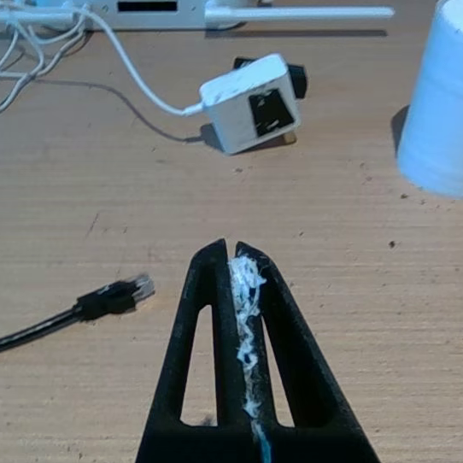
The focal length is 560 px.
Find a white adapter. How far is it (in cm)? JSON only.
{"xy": [248, 98], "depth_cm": 38.1}
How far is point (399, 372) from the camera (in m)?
0.285
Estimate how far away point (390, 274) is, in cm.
33.0
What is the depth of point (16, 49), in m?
0.524
